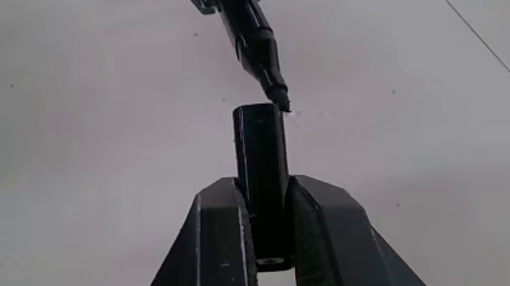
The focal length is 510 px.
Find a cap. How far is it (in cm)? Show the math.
Position in the image: (261, 152)
Edges: (257, 103), (271, 269)
Apparent size = sqrt((271 - 257)**2 + (269 - 103)**2) = 167 px
Physical size ~ 3.5 cm
Depth = focal length * physical size / apparent size = 510 * 3.5 / 167 = 10.7 cm
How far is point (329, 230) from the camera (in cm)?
7.2
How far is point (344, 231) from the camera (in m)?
0.072
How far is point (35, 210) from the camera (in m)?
0.203
